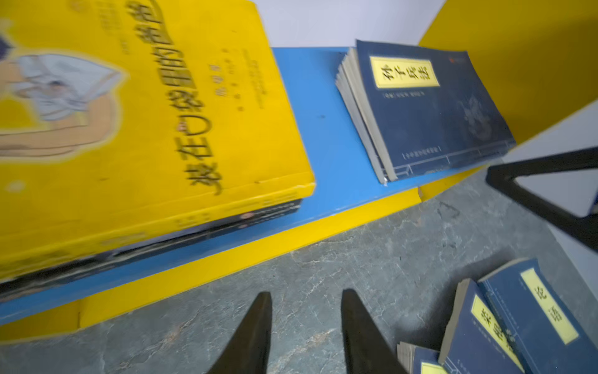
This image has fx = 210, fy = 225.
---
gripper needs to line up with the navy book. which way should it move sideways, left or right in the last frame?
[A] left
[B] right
B

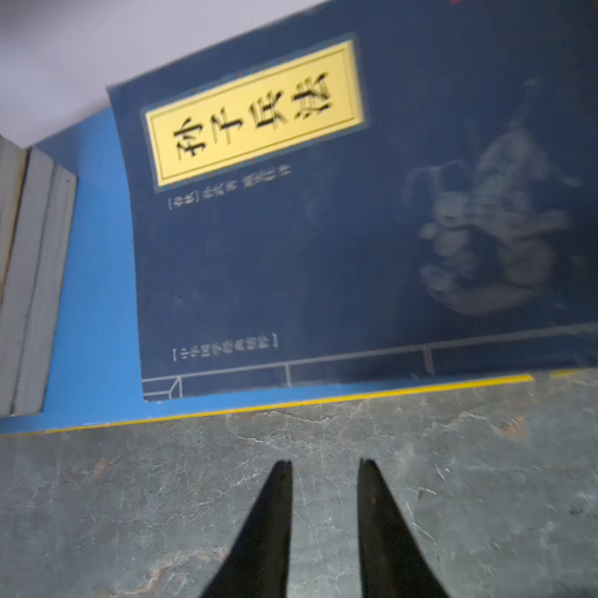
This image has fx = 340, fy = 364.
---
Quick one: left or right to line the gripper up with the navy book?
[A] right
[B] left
A

